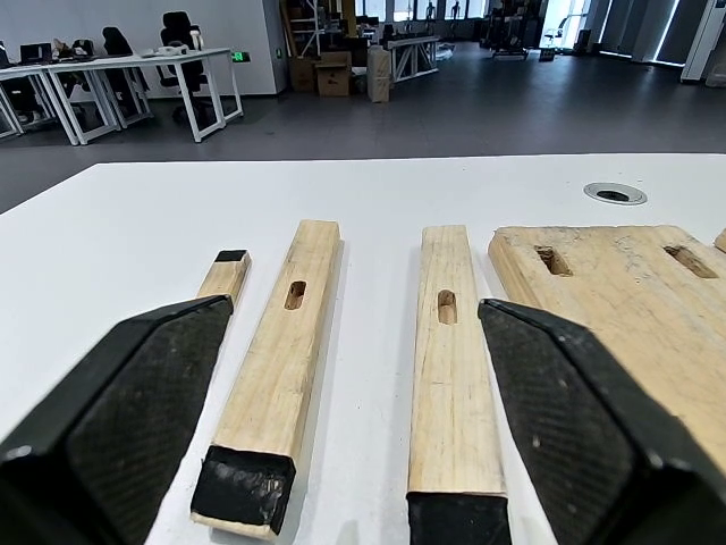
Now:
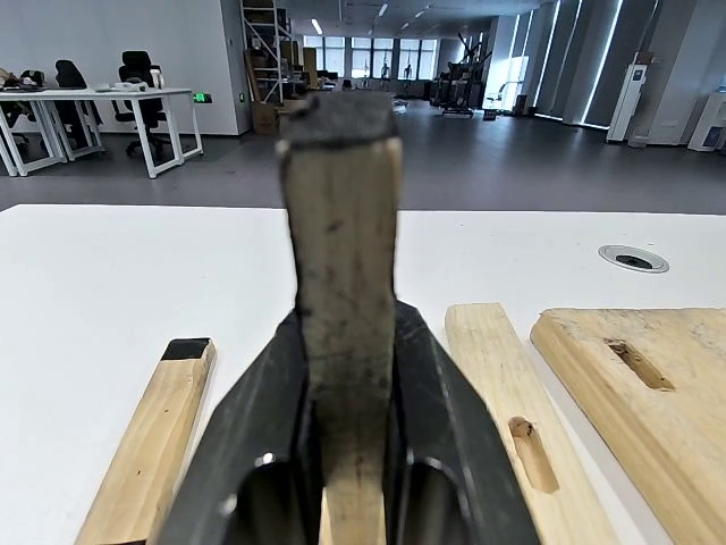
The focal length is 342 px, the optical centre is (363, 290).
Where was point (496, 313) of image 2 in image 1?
[456, 230]
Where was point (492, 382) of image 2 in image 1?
[437, 271]
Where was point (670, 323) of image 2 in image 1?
[597, 234]
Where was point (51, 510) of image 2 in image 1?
hidden
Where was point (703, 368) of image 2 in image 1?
[606, 264]
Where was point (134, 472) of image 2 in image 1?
hidden
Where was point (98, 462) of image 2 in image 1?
hidden
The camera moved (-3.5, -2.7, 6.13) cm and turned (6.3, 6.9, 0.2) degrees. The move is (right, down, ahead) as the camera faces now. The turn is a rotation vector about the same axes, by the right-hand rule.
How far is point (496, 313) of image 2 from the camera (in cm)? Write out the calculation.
In image 1: (456, 230)
Lens distortion: small
With the camera's turn undone = (456, 230) rotated by (-6.3, -6.9, -0.2) degrees = (412, 269)
Parallax in x = 412 - 496 = -84 px
Pixels from centre = 412 - 363 = 49 px
Depth = (focal length * move right - pixels from centre * move ahead) / parallax = (342 * (-3.5) - 49 * 6.13) / (-84) = (-1197 - 300.37) / (-84) = -1497.37 / (-84) = 17.8 cm
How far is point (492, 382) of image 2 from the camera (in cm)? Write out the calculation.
In image 1: (437, 271)
Lens distortion: small
With the camera's turn undone = (437, 271) rotated by (-6.3, -6.9, -0.2) degrees = (395, 309)
Parallax in x = 395 - 492 = -97 px
Pixels from centre = 395 - 363 = 32 px
Depth = (focal length * move right - pixels from centre * move ahead) / parallax = (342 * (-3.5) - 32 * 6.13) / (-97) = (-1197 - 196.16) / (-97) = -1393.16 / (-97) = 14.4 cm
